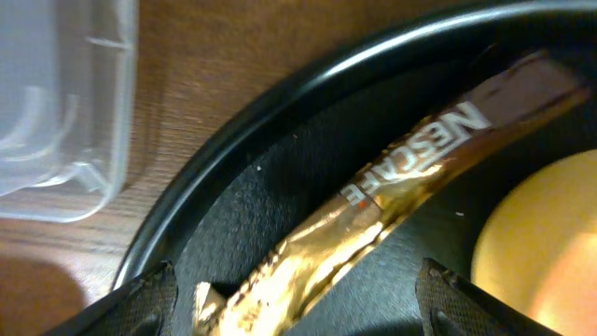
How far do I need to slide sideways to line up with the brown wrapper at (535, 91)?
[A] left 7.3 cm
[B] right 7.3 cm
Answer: [B]
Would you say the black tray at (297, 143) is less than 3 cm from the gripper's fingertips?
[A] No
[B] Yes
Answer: [A]
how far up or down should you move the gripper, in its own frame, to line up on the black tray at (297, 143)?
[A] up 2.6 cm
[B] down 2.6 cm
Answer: [A]
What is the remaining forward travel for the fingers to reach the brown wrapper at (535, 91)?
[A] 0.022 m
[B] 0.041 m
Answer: [A]
